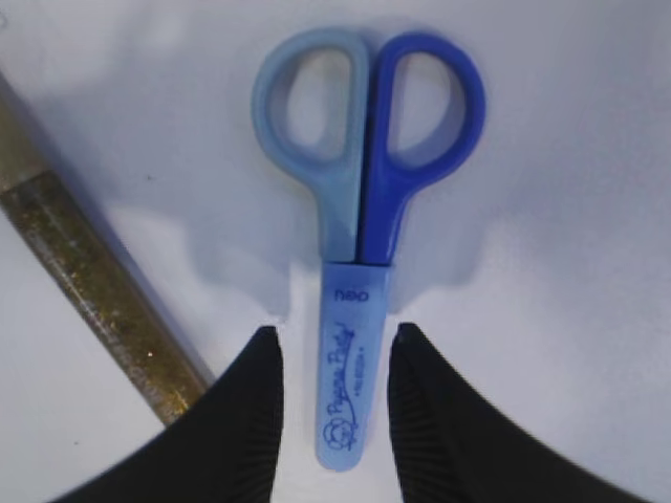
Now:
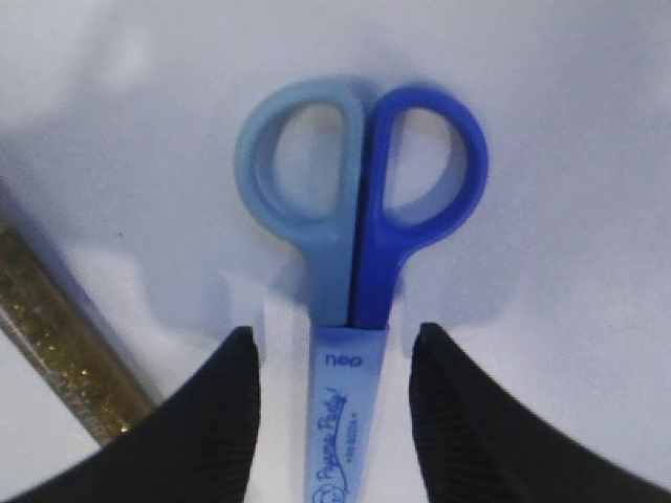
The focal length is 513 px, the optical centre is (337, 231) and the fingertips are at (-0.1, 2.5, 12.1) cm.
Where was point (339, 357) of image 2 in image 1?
[347, 292]
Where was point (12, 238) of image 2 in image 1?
[49, 177]
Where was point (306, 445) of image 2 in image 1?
[317, 379]
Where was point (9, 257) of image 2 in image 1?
[48, 194]
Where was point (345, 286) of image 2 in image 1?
[353, 224]
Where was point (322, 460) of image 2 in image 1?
[332, 394]
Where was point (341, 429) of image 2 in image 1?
[349, 362]
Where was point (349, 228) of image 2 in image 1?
[356, 168]
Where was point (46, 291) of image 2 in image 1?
[81, 228]
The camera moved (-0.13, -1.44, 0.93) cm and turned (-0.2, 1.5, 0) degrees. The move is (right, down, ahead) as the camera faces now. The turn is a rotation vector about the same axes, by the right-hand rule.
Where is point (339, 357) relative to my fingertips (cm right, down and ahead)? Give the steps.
In image 1: (347, 292)
Lens distortion: small
With the camera's turn undone = (347, 292) rotated by (0.2, -1.5, 0) degrees = (334, 290)
Shift in y = 290 - 357 = -67 px
Pixels from centre = 290 - 231 = 59 px
Depth = (focal length * move down - pixels from centre * move ahead) / shift = (513 * (-1.44) - 59 * 0.93) / (-67) = (-738.72 - 54.87) / (-67) = -793.59 / (-67) = 11.8 cm
Right of the camera = (x - centre x) * depth / focal length = (339 - 337) * 11.8 / 513 = 0.0 cm
Down from the camera = (y - centre y) * depth / focal length = (357 - 231) * 11.8 / 513 = 2.9 cm
From the fingertips = (right, down, depth) - fingertips = (0.0, 2.9, 11.8) - (-0.1, 2.5, 12.1) = (0.1, 0.4, -0.3) cm
Is that point where the fingertips would close? yes
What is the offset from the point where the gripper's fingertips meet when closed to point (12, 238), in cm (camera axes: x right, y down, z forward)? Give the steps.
In image 1: (49, 177)
Lens distortion: small
With the camera's turn undone = (49, 177) rotated by (0.2, -1.5, 0) degrees = (31, 174)
Shift in y = 174 - 238 = -64 px
Pixels from centre = 174 - 231 = -57 px
Depth = (focal length * move down - pixels from centre * move ahead) / shift = (513 * (-1.44) - (-57) * 0.93) / (-64) = (-738.72 - (-53.01)) / (-64) = -685.71 / (-64) = 10.7 cm
Right of the camera = (x - centre x) * depth / focal length = (12 - 337) * 10.7 / 513 = -6.8 cm
Down from the camera = (y - centre y) * depth / focal length = (238 - 231) * 10.7 / 513 = 0.1 cm
From the fingertips = (right, down, depth) - fingertips = (-6.8, 0.1, 10.7) - (-0.1, 2.5, 12.1) = (-6.7, -2.4, -1.4) cm
Is that point where the fingertips would close? no
